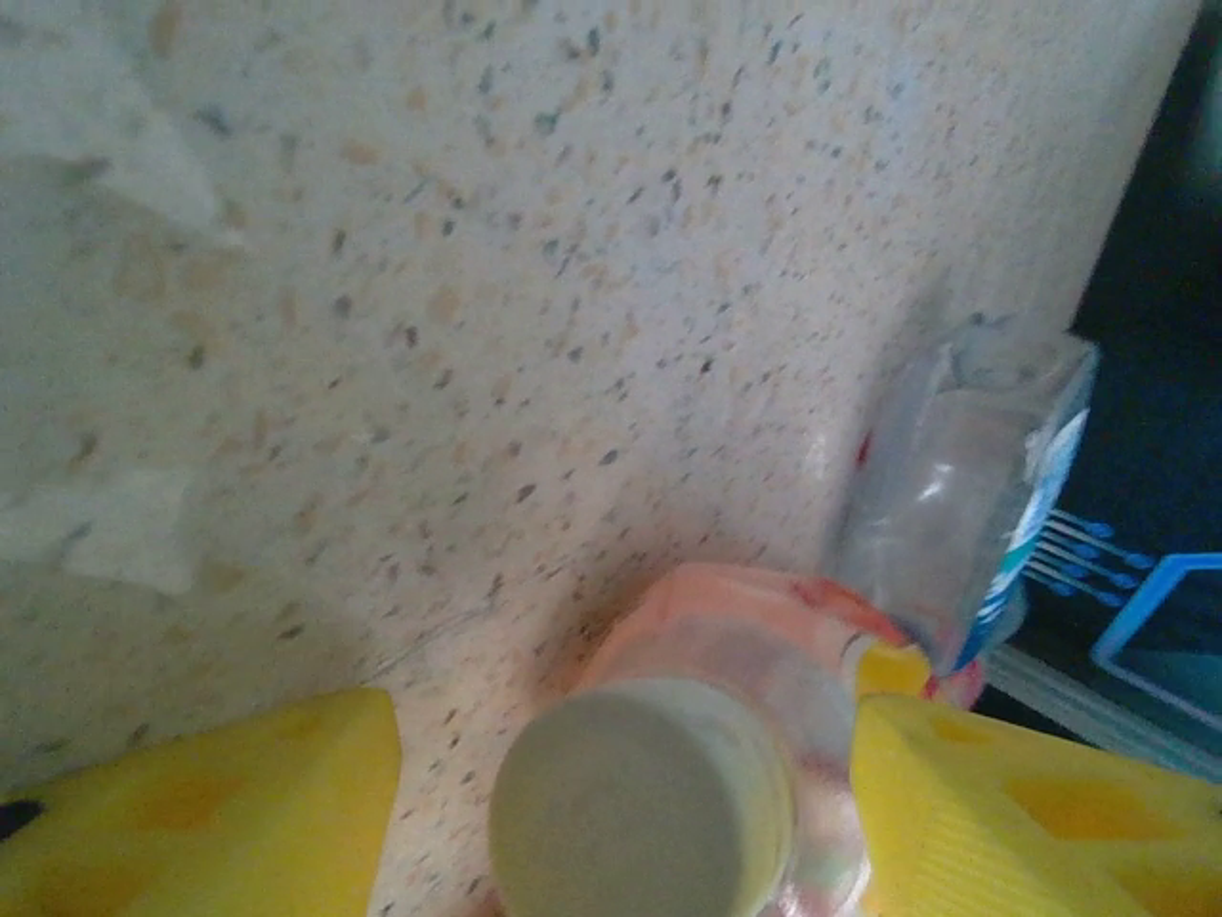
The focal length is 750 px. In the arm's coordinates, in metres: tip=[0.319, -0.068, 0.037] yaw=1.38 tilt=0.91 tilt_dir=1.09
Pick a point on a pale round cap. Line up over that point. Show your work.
Pale round cap: pixel (642, 812)
Going straight down, the gripper lands at: (620, 730)
Error right in the image: about -0.009 m, after correcting for the viewing angle (in raw pixels, the point is right of the landing spot)
Error up in the image: about 0.004 m
Image right, in the arm's axes = (cos(yaw), sin(yaw)) = (cos(1.38), sin(1.38)) = (0.190, 0.982)
Image up, in the arm's axes = (-sin(yaw), cos(yaw)) = (-0.982, 0.190)
Move = error right * image right + error up * image up = -0.009 * (0.190, 0.982) + 0.004 * (-0.982, 0.190) = (-0.006, -0.008) m
New position = tip + move = (0.319, -0.068) + (-0.006, -0.008) = (0.313, -0.076) m
Distance to move = sqrt((-0.006)^2 + (-0.008)^2) = 0.010 m
Lined up before moving (within 0.02 m)? 0.010 < 0.02, so yes
